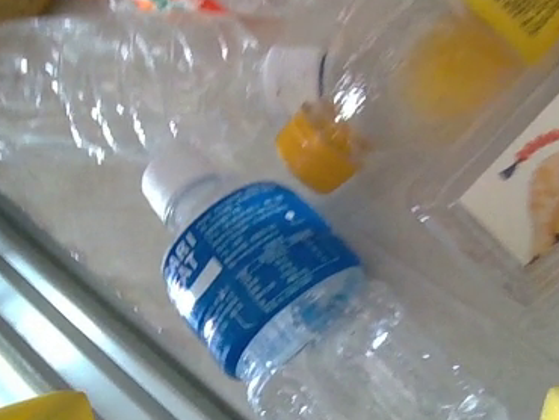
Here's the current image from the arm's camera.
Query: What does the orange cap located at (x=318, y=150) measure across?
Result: 3.0 centimeters
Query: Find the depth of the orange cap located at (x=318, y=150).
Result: 20.9 centimeters
